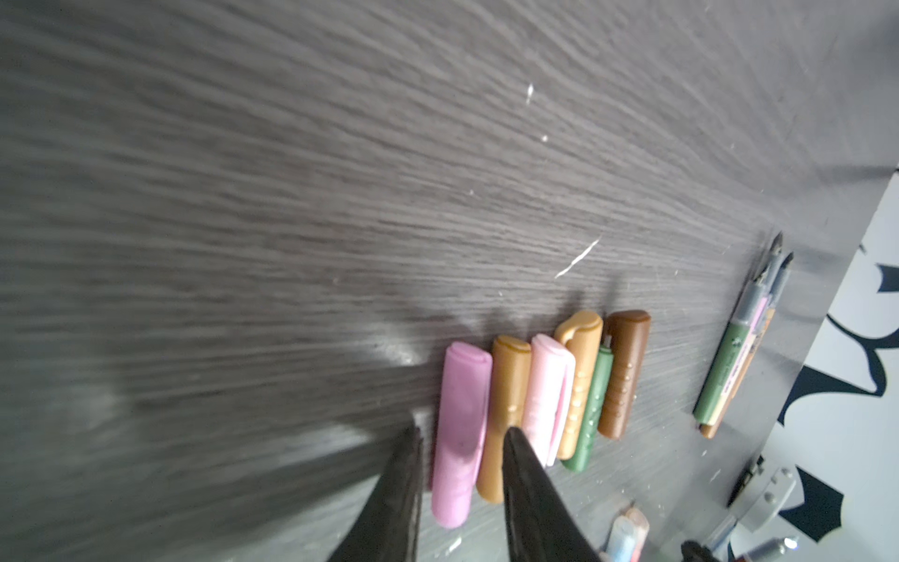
Lining up with the lilac cap @ 462,389 — what's the left/right and up/down move for the gripper? right by 0.1 cm, up by 2.0 cm
What is the distance between the camera and the lilac cap @ 462,389? 8.8 cm
